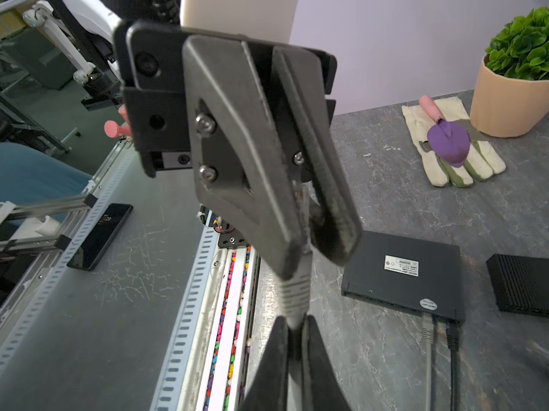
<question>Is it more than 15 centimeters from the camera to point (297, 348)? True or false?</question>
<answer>False</answer>
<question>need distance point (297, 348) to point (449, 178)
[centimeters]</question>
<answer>~46.6 centimeters</answer>
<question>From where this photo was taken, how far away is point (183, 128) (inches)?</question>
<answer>~4.2 inches</answer>
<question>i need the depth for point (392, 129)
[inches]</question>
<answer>~21.0 inches</answer>
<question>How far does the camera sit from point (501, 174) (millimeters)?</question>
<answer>~393 millimeters</answer>
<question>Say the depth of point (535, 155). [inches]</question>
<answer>~15.4 inches</answer>
